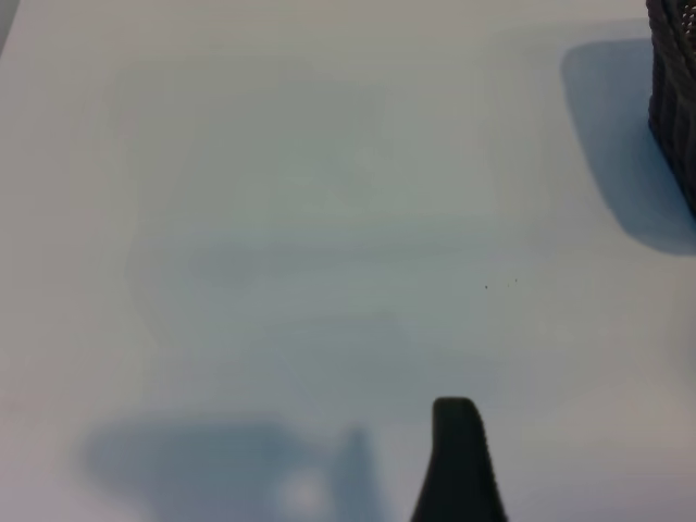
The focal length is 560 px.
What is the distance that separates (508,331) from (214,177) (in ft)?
0.72

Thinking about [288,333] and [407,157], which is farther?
[407,157]

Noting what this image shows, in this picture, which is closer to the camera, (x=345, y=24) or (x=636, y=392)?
(x=636, y=392)

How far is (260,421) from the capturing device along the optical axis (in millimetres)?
304

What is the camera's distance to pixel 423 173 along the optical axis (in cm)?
39.3

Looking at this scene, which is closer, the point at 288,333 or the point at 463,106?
the point at 288,333

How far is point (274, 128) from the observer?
0.42 m

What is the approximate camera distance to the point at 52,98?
43.7cm

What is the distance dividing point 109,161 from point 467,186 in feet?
0.83

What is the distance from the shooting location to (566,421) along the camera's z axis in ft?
0.99

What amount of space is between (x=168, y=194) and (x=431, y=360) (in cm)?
21.0

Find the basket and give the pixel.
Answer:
(676, 88)

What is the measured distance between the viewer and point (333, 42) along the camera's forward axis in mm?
467

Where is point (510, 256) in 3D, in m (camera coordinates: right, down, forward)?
(0.099, 0.006, 0.357)

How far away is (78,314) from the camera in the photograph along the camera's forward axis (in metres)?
0.34

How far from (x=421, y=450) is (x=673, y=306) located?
17.6 cm

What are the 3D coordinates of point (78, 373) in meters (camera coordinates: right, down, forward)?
(-0.156, 0.072, 0.320)

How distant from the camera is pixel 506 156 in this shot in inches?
15.76
